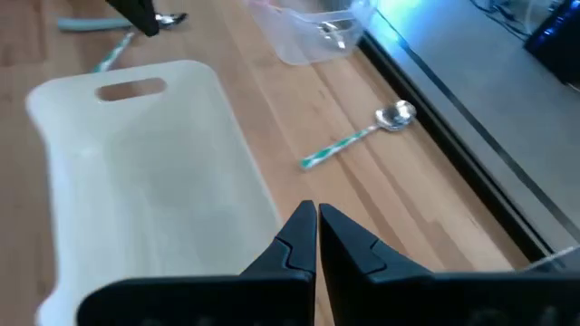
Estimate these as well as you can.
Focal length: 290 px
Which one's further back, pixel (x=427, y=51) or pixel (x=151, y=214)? Pixel (x=427, y=51).
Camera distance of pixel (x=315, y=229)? 8.1 centimeters.
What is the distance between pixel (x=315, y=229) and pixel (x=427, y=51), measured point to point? 234.3 centimeters.
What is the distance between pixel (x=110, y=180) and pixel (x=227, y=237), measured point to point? 12.3 centimeters.
